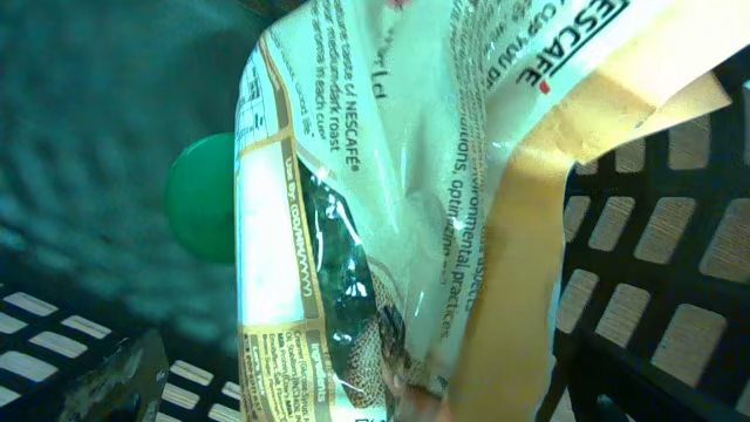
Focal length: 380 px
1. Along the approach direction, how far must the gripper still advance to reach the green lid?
9.5 centimetres
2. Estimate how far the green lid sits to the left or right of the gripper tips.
left: 8.2 centimetres
